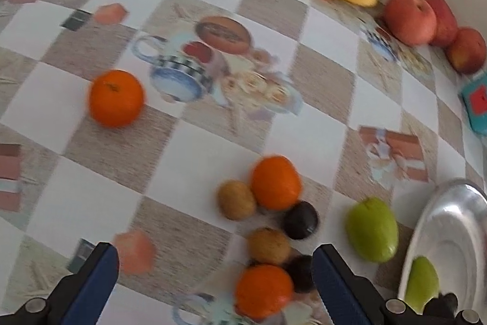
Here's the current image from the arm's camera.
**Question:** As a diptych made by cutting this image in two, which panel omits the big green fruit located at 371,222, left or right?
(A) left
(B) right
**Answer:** A

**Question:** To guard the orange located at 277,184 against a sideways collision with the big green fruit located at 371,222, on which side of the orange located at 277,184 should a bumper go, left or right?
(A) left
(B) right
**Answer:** B

